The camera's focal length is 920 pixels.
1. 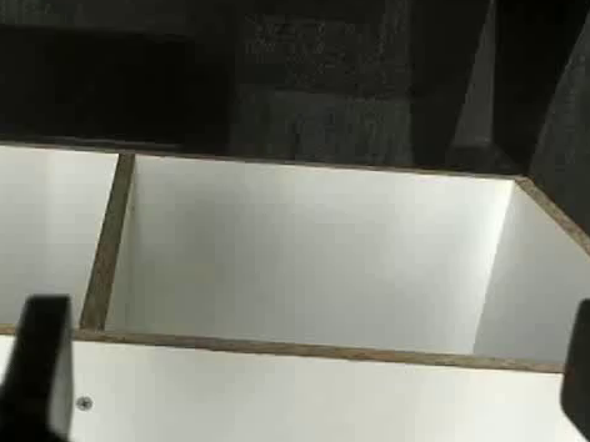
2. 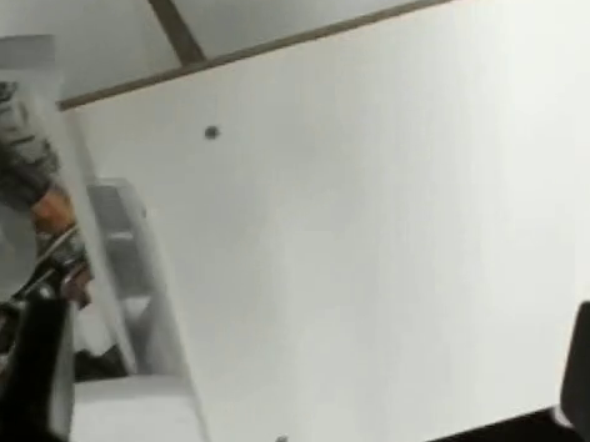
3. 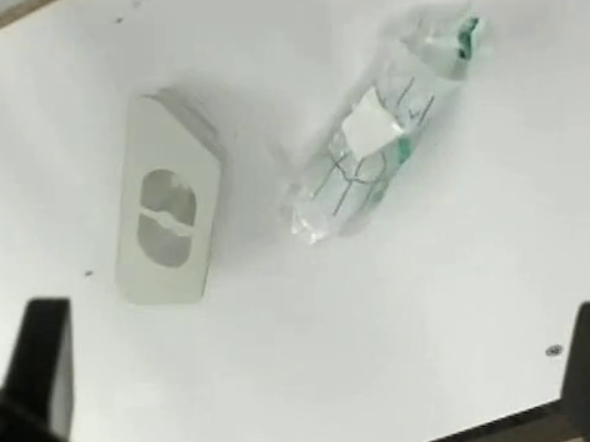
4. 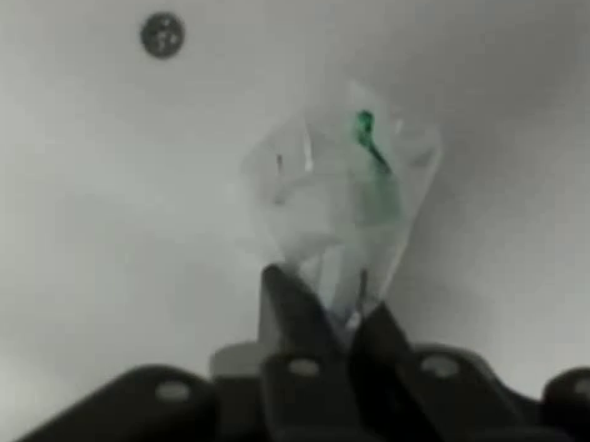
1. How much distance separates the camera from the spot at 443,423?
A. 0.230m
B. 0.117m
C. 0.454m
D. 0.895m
B. 0.117m
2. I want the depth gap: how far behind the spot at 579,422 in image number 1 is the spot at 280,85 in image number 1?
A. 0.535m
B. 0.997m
B. 0.997m
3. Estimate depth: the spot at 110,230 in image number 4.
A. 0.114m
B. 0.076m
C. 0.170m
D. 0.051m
C. 0.170m
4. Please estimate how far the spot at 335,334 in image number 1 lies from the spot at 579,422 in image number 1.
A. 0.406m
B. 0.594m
B. 0.594m
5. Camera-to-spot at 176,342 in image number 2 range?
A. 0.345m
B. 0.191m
A. 0.345m
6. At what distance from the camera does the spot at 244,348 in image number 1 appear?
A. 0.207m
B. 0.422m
B. 0.422m
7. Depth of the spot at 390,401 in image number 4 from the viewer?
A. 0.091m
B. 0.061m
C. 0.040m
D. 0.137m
D. 0.137m
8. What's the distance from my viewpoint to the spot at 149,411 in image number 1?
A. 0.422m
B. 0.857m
A. 0.422m
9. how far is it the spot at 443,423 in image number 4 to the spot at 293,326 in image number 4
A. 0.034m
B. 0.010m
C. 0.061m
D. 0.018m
A. 0.034m
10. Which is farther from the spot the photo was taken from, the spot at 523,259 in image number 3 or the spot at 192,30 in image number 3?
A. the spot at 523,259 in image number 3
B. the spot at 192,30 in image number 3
A. the spot at 523,259 in image number 3
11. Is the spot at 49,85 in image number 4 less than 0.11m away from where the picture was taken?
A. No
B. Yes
A. No
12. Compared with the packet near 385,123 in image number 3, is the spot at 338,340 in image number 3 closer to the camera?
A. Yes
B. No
B. No
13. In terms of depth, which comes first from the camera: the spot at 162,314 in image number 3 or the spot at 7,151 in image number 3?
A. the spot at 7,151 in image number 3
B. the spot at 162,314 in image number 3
A. the spot at 7,151 in image number 3
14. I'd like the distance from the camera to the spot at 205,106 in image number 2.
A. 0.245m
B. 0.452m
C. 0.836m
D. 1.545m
B. 0.452m
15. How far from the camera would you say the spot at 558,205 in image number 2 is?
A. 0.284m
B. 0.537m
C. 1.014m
B. 0.537m
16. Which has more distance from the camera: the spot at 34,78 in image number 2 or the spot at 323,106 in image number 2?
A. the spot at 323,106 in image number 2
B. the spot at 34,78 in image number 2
A. the spot at 323,106 in image number 2
